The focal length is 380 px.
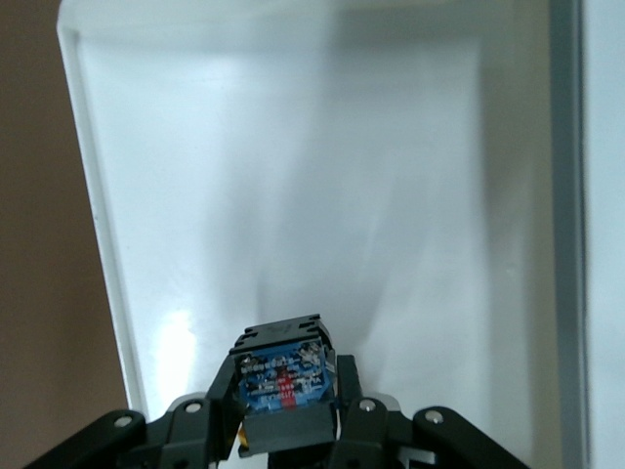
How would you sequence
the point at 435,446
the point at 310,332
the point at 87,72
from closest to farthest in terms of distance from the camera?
the point at 435,446
the point at 310,332
the point at 87,72

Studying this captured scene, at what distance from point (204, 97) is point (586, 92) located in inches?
6.56

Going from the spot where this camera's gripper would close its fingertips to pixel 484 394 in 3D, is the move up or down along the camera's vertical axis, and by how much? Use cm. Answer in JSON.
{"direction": "down", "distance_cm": 3.1}

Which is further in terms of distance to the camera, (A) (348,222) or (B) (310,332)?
(A) (348,222)

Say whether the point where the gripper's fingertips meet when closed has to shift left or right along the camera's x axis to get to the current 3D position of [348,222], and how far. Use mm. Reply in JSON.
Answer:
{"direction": "right", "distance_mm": 28}

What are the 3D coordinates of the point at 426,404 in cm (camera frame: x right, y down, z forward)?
(6.4, 9.6, 21.5)

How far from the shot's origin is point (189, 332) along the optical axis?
0.683 ft

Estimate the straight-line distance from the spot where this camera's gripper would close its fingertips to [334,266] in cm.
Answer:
6.1

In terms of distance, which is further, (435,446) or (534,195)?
(534,195)

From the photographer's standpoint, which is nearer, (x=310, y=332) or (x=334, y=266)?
(x=310, y=332)

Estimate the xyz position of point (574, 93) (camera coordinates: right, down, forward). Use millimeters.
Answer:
(104, -57, 150)

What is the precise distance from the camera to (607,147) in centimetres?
15.0

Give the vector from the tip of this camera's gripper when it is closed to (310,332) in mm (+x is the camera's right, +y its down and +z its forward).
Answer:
(9, -23, -22)

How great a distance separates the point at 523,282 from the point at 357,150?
114 mm

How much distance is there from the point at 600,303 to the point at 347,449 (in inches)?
5.35

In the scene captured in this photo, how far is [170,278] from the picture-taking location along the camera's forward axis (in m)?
0.202

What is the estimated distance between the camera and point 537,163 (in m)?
0.185

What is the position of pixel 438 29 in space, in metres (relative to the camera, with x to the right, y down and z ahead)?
(0.060, -0.099, 0.181)

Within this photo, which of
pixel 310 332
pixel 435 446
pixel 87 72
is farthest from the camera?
pixel 87 72

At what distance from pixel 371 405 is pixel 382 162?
11.9 cm

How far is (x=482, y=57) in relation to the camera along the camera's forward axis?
18.3cm

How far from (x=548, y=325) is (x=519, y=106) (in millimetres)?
115

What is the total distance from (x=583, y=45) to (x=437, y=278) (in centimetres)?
11.9

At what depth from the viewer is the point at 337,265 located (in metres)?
0.201

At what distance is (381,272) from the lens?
0.202 m

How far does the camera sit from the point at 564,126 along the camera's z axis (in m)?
0.159

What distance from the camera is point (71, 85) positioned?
0.181m
